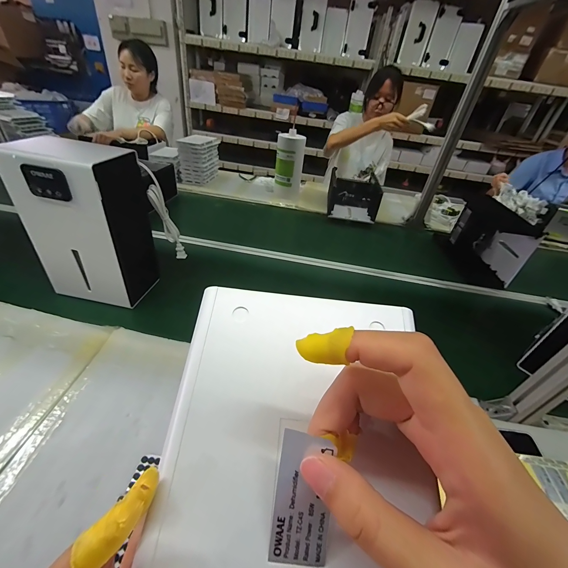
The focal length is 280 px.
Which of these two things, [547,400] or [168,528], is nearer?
[168,528]

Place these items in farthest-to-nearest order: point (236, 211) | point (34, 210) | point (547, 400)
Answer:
point (236, 211), point (34, 210), point (547, 400)

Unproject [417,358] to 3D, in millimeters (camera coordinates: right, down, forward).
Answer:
(46, 26, 96)

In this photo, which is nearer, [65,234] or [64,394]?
[64,394]

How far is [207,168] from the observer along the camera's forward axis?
138.2 centimetres

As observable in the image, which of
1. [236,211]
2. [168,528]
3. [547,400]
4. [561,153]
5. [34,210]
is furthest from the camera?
[561,153]

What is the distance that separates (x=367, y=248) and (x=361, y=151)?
0.651 metres

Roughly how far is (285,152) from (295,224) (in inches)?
12.52

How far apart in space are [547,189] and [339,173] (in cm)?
119.3

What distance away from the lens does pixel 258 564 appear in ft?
0.381

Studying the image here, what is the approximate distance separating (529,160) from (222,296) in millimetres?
2099

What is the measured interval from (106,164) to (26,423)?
474mm

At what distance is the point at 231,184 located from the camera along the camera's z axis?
146.7cm

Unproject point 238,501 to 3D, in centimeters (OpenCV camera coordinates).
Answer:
(-2.1, 9.8, 12.6)

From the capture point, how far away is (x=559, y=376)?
18.63 inches

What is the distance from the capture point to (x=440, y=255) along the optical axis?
1.219 metres

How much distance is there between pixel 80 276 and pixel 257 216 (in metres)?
0.789

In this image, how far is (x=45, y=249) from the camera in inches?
24.44

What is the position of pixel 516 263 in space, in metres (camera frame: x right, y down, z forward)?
(0.756, -0.067, 0.904)

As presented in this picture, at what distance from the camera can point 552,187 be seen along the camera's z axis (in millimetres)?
1595

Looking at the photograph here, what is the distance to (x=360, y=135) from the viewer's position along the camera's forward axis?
1.375 m

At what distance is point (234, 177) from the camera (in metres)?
1.533

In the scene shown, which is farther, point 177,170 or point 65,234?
point 177,170
